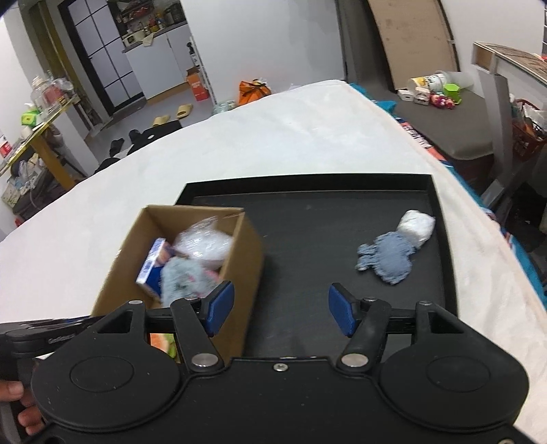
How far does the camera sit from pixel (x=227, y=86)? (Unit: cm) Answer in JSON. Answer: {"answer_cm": 127.1}
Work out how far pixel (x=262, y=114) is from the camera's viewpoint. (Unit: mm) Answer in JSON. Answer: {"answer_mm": 553}
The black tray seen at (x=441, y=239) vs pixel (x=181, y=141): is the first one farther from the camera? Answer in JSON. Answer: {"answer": false}
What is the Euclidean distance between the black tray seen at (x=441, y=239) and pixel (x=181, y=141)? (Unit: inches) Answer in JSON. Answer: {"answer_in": 22.6}
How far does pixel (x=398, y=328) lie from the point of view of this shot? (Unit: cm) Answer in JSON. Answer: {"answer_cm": 8.0}
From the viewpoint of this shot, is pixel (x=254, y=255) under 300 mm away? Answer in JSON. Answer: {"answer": true}
